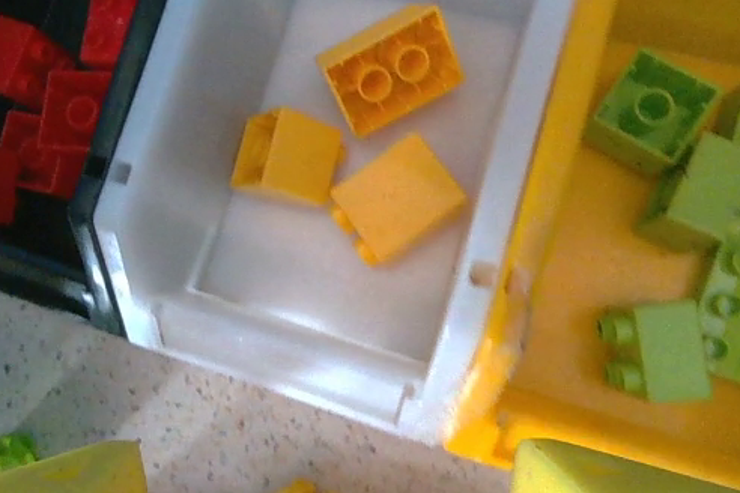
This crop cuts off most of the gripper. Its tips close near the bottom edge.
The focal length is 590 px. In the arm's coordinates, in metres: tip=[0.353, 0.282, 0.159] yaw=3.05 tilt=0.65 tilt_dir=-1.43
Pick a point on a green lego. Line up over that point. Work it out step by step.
Green lego: pixel (655, 111)
Where the gripper would land: (382, 410)
Offset right in the picture ≈ 0.099 m
Offset up in the picture ≈ 0.103 m
Picture right, in the arm's axes = (cos(yaw), sin(yaw)) = (cos(3.05), sin(3.05)) = (-0.996, 0.091)
Picture up, in the arm's axes = (-sin(yaw), cos(yaw)) = (-0.091, -0.996)
Move = offset right · picture right + offset up · picture up = 0.099 · (-0.996, 0.091) + 0.103 · (-0.091, -0.996) = (-0.108, -0.094) m
Goal = tip + move = (0.353, 0.282) + (-0.108, -0.094) = (0.245, 0.188) m
Length of the move = √((-0.108)² + (-0.094)²) = 0.143 m
Already lined up (within 0.02 m)? 0.143 ≥ 0.02, so no
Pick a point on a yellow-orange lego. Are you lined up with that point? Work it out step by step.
Yellow-orange lego: pixel (397, 65)
Where the gripper would land: (382, 410)
Offset right in the picture ≈ 0.009 m
Offset up in the picture ≈ 0.125 m
Picture right, in the arm's axes = (cos(yaw), sin(yaw)) = (cos(3.05), sin(3.05)) = (-0.996, 0.091)
Picture up, in the arm's axes = (-sin(yaw), cos(yaw)) = (-0.091, -0.996)
Move = offset right · picture right + offset up · picture up = 0.009 · (-0.996, 0.091) + 0.125 · (-0.091, -0.996) = (-0.020, -0.124) m
Goal = tip + move = (0.353, 0.282) + (-0.020, -0.124) = (0.333, 0.158) m
Length of the move = √((-0.020)² + (-0.124)²) = 0.126 m
Lined up (within 0.02 m)? 0.126 ≥ 0.02, so no
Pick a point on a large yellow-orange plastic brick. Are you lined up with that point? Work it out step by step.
Large yellow-orange plastic brick: pixel (291, 152)
Where the gripper would land: (382, 410)
Offset right in the picture ≈ -0.033 m
Offset up in the picture ≈ 0.094 m
Picture right, in the arm's axes = (cos(yaw), sin(yaw)) = (cos(3.05), sin(3.05)) = (-0.996, 0.091)
Picture up, in the arm's axes = (-sin(yaw), cos(yaw)) = (-0.091, -0.996)
Move = offset right · picture right + offset up · picture up = -0.033 · (-0.996, 0.091) + 0.094 · (-0.091, -0.996) = (0.024, -0.097) m
Goal = tip + move = (0.353, 0.282) + (0.024, -0.097) = (0.377, 0.185) m
Length of the move = √(0.024² + (-0.097)²) = 0.100 m
Lined up (within 0.02 m)? 0.100 ≥ 0.02, so no
